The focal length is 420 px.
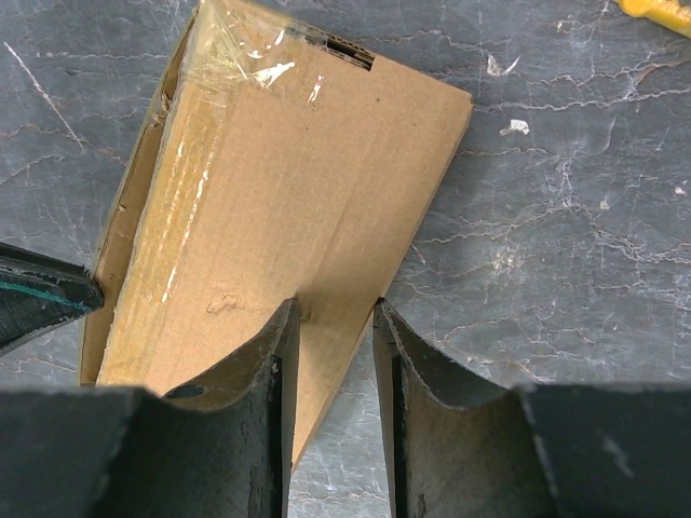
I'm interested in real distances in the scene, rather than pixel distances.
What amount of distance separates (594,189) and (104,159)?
9.03 inches

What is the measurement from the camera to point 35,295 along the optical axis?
0.518 ft

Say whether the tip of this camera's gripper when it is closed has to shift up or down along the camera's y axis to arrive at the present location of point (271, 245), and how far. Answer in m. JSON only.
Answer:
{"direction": "up", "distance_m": 0.023}

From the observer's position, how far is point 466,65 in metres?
0.167

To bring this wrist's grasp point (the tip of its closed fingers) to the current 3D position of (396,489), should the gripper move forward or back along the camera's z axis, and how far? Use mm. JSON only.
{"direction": "back", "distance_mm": 48}

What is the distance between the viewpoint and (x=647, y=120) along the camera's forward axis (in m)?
0.156

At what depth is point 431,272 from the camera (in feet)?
0.615

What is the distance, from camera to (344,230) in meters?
0.140

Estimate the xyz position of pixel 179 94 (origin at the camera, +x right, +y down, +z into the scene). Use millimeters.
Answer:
(-54, -54, 137)

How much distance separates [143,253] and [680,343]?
0.703 ft

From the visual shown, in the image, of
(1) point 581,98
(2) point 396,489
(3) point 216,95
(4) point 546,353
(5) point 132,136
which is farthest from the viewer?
(5) point 132,136

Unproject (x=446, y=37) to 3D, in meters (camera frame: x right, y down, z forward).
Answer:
(0.041, -0.089, 0.167)

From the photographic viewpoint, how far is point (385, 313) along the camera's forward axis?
0.430ft

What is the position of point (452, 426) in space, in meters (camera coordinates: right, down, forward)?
(0.013, 0.020, 0.051)

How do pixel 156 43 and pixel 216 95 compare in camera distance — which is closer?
pixel 216 95

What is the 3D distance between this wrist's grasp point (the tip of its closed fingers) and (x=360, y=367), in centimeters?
6.6

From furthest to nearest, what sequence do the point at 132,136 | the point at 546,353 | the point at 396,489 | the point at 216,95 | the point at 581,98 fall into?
the point at 132,136
the point at 546,353
the point at 581,98
the point at 216,95
the point at 396,489

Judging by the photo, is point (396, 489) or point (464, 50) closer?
point (396, 489)

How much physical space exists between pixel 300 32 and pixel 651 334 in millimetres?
176

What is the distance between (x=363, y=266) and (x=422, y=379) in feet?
0.217

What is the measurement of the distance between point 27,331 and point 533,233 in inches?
8.00

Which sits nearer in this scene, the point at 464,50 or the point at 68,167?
the point at 464,50

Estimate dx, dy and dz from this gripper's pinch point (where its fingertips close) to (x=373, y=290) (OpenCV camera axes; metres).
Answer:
(0.012, -0.007, -0.003)

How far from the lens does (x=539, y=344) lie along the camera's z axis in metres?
0.182

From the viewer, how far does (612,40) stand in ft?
0.504

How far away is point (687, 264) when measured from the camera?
0.163 meters

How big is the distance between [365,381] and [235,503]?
0.142 m
